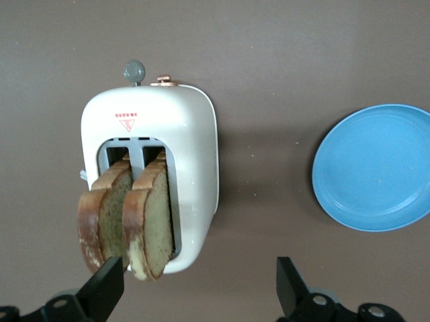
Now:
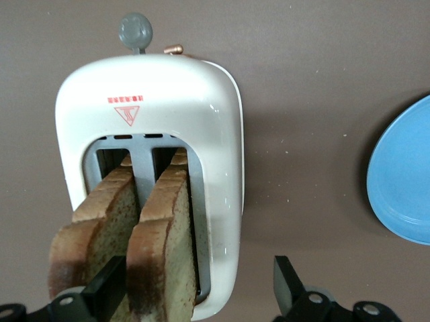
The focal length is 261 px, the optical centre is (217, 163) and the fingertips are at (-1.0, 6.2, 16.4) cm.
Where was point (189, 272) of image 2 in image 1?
[166, 232]
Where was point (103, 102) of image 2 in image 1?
[112, 116]
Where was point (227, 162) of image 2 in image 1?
[192, 156]
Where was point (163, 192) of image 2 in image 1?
[148, 174]
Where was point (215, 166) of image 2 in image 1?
[184, 159]
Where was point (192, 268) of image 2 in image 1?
[169, 231]
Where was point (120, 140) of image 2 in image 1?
[122, 141]
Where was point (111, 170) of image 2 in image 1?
[115, 161]
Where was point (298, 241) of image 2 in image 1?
[264, 228]
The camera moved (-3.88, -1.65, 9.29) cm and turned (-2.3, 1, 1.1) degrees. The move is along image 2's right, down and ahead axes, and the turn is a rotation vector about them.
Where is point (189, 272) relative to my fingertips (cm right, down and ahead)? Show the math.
In image 1: (166, 232)
Lens distortion: small
Corrected for the turn = (166, 232) rotated by (2.3, -1, -1.1) degrees = (163, 222)
Disparity in y = 222 - 272 = -50 px
Pixels from centre = 222 - 163 = 59 px
Depth = (focal length · move down - pixels from centre · move ahead) / disparity = (261 · (-1.65) - 59 · 9.29) / (-50) = (-430.65 - 548.11) / (-50) = -978.76 / (-50) = 19.6 cm
Right of the camera = (x - centre x) · depth / focal length = (189 - 217) · 19.6 / 261 = -2.1 cm
Down from the camera = (y - centre y) · depth / focal length = (272 - 163) · 19.6 / 261 = 8.2 cm
From the fingertips = (right, down, depth) - fingertips = (-2.1, 8.2, 19.6) - (-1.0, 6.2, 16.4) = (-1.1, 2.0, 3.2) cm
Would closing now pinch that exact spot? no
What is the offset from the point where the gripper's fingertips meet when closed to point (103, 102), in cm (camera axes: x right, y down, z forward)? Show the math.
In image 1: (112, 116)
Lens distortion: small
Corrected for the turn = (112, 116) rotated by (2.3, -1, -1.1) degrees = (105, 107)
Disparity in y = 107 - 102 = 5 px, too small to triangulate
Depth ≈ 16.9 cm
Right of the camera = (x - centre x) · depth / focal length = (103 - 217) · 16.9 / 261 = -7.4 cm
Down from the camera = (y - centre y) · depth / focal length = (102 - 163) · 16.9 / 261 = -3.9 cm
From the fingertips = (right, down, depth) - fingertips = (-7.4, -3.9, 16.9) - (-1.0, 6.2, 16.4) = (-6.4, -10.1, 0.5) cm
Would closing now pinch that exact spot? no
